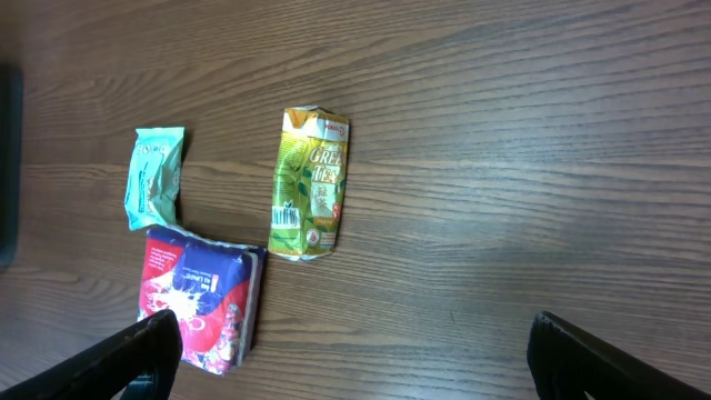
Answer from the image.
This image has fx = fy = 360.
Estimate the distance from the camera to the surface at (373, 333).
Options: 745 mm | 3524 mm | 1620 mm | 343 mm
343 mm
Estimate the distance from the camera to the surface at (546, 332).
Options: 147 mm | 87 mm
87 mm
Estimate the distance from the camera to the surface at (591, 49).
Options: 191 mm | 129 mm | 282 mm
282 mm
